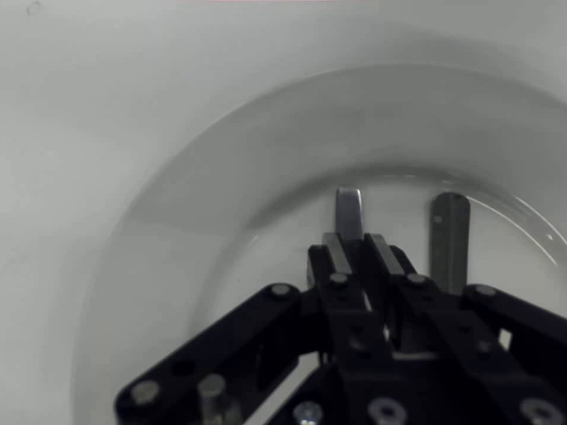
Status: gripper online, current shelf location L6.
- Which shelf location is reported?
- The reported shelf location is L6.
- From the camera, how far is the spot located at (x=450, y=241), in centimetres?
- approx. 17.3 centimetres
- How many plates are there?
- One
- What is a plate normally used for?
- Serving or holding food
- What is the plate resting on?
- The plate is resting on a pale, light-coloured surface.
